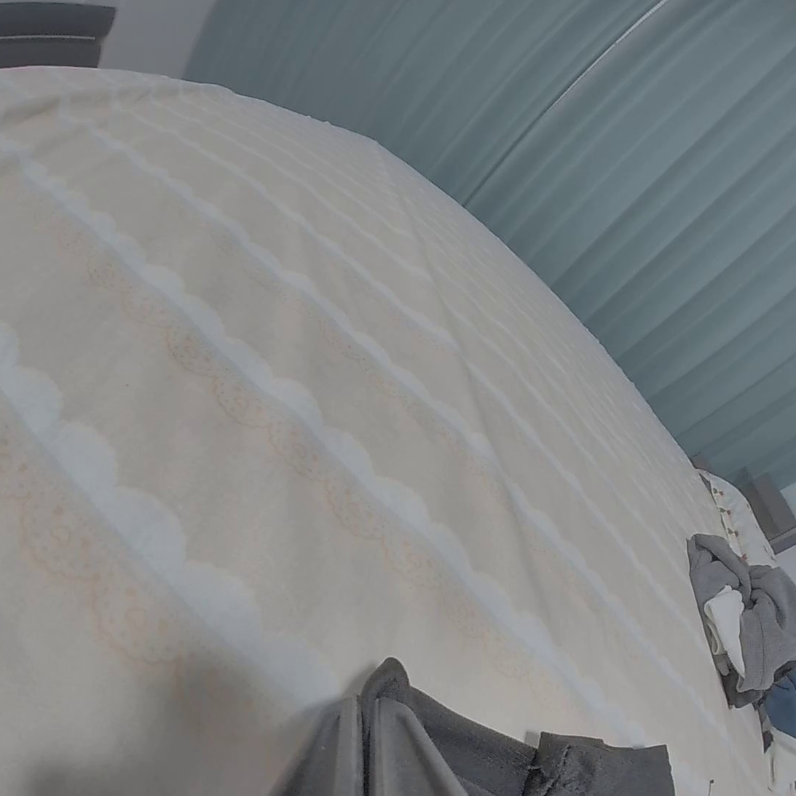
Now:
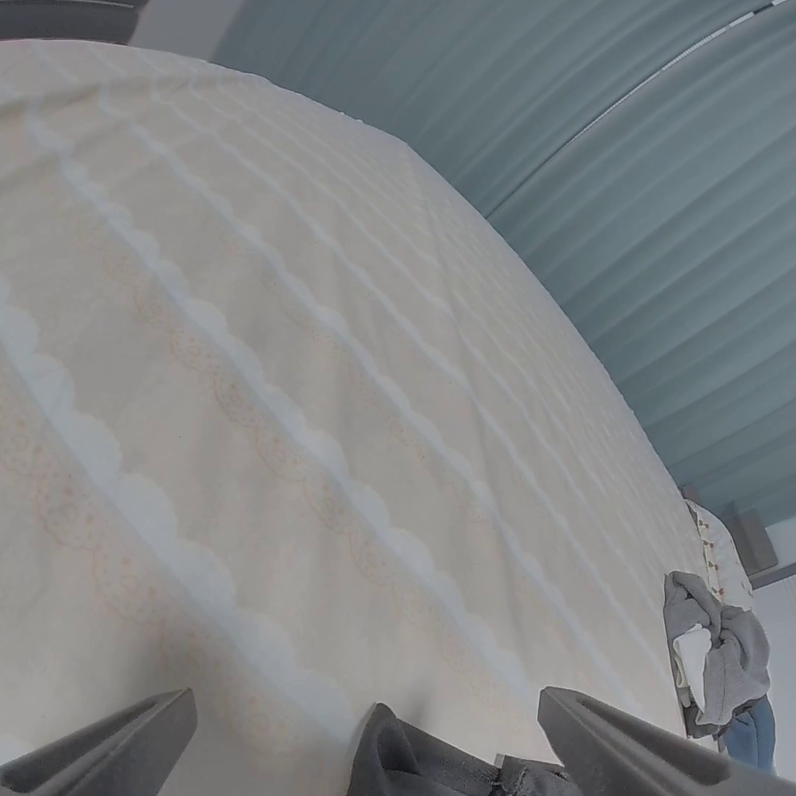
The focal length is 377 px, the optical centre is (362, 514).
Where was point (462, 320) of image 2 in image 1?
[443, 288]
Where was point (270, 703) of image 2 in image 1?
[230, 673]
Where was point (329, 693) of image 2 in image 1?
[306, 662]
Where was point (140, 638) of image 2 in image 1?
[69, 594]
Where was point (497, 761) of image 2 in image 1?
[531, 740]
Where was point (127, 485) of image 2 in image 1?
[66, 433]
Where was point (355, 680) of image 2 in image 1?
[340, 645]
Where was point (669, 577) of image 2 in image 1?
[691, 541]
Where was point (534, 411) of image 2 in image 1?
[530, 373]
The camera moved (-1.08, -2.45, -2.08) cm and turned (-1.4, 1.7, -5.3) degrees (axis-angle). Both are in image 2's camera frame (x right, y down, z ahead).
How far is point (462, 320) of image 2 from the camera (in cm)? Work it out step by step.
Same point in image 1: (443, 288)
Lens distortion: too large to triangulate
Estimated depth ~ 33.3 cm
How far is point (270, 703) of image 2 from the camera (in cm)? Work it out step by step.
Same point in image 1: (230, 673)
Lens distortion: too large to triangulate
Estimated depth ~ 10.9 cm
